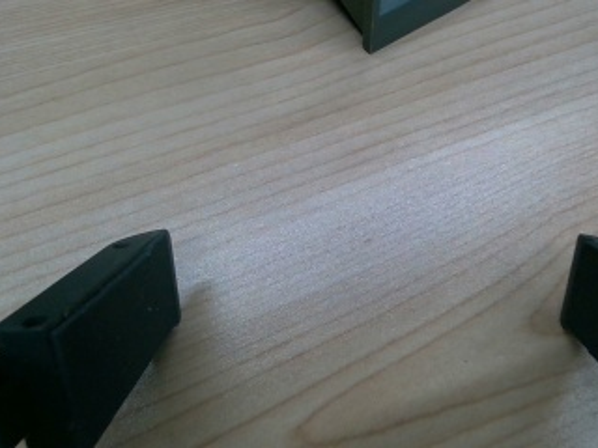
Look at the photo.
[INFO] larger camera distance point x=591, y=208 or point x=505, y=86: Point x=505, y=86
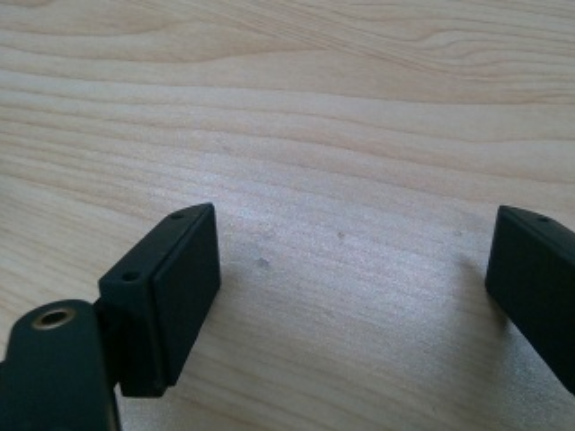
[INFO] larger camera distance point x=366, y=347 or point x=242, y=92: Point x=242, y=92
